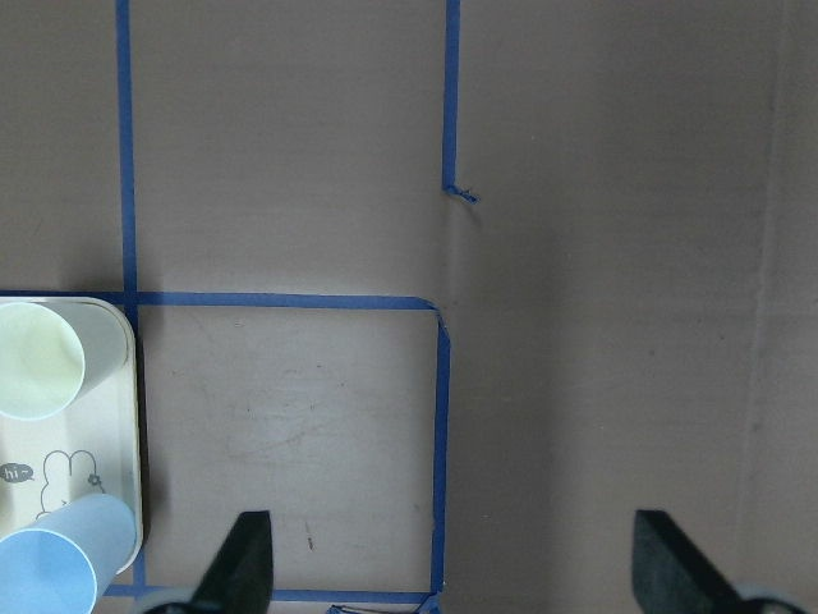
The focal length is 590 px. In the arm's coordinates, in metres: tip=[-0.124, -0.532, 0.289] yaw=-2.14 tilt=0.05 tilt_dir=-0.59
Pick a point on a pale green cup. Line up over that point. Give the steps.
Pale green cup: at (32, 357)
Where the gripper would land: (431, 360)
Gap right in the picture ≈ -0.307 m
Gap up in the picture ≈ 0.008 m
Picture right, in the arm's axes = (cos(yaw), sin(yaw)) = (cos(-2.14), sin(-2.14)) = (-0.539, -0.842)
Picture up, in the arm's axes = (-sin(yaw), cos(yaw)) = (0.842, -0.539)
Move = gap right × picture right + gap up × picture up = -0.307 × (-0.539, -0.842) + 0.008 × (0.842, -0.539) = (0.172, 0.254) m
Goal = tip + move = (-0.124, -0.532) + (0.172, 0.254) = (0.048, -0.278) m
Length of the move = √(0.172² + 0.254²) = 0.307 m
Already lined up (within 0.02 m)? 0.307 ≥ 0.02, so no
